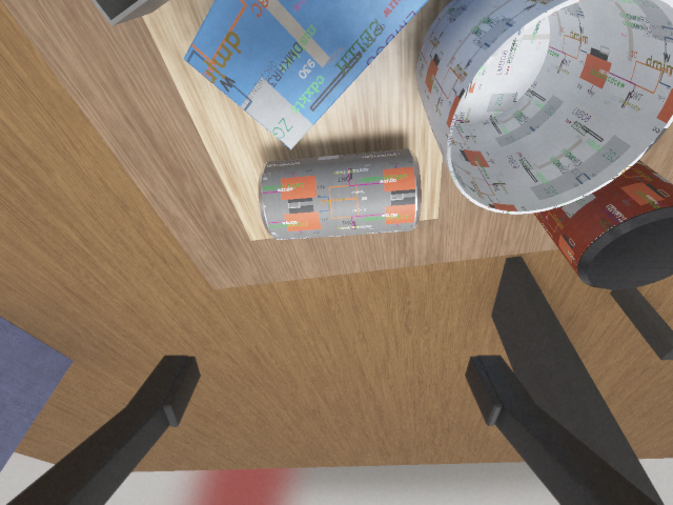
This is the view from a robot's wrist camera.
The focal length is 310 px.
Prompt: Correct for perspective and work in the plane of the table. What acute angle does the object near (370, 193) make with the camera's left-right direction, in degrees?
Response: 6 deg.

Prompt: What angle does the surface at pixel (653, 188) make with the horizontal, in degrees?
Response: 90 deg.

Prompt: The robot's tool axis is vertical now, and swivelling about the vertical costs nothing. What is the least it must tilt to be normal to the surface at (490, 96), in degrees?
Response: 0 deg.

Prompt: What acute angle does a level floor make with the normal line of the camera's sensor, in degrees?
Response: 46 deg.

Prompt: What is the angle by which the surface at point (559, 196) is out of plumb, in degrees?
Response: 0 deg.

